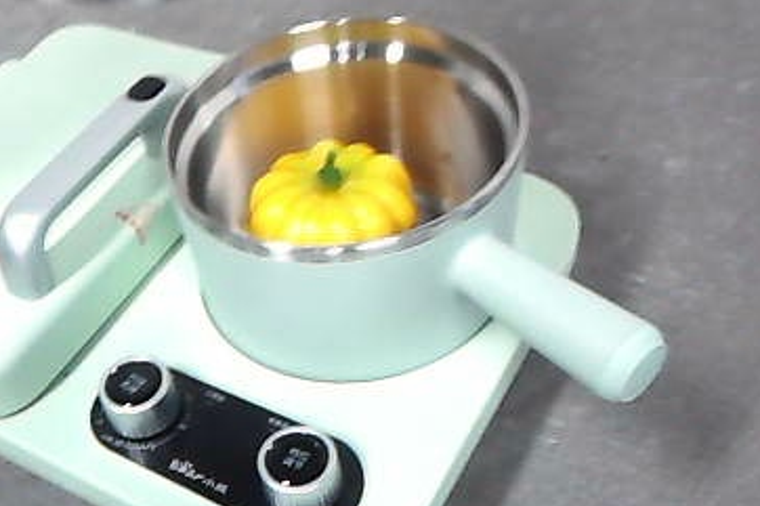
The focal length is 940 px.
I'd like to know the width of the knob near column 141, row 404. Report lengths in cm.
3.3 cm
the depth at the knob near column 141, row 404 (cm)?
41.0 cm
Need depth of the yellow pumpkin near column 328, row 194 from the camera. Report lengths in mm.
434 mm
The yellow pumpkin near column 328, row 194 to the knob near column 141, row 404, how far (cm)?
12.8 cm
